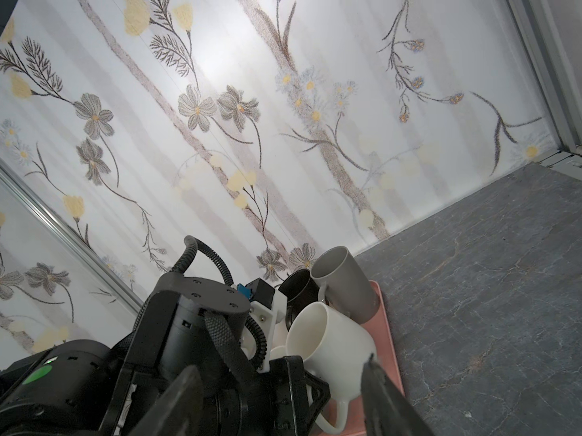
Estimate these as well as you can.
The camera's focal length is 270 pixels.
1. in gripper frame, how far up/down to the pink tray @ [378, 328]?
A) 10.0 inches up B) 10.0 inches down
B
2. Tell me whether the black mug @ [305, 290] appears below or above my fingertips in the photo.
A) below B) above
B
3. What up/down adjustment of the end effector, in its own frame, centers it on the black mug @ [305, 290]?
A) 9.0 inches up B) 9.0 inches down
B
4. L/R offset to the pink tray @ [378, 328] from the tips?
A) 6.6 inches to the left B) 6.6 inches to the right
B
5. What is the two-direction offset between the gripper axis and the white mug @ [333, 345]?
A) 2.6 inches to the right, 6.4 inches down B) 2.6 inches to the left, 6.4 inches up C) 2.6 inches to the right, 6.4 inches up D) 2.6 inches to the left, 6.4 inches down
A
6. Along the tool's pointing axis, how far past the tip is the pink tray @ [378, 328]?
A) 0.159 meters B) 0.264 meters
B
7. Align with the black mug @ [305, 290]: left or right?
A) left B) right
B
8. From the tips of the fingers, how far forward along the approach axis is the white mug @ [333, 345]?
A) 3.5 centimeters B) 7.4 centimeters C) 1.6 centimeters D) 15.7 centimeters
D
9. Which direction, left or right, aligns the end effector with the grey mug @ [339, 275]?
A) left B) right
B
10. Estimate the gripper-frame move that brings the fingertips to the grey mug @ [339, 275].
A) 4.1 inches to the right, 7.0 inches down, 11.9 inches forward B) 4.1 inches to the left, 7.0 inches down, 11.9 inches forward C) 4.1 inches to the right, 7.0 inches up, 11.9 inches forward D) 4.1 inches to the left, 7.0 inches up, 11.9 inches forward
A
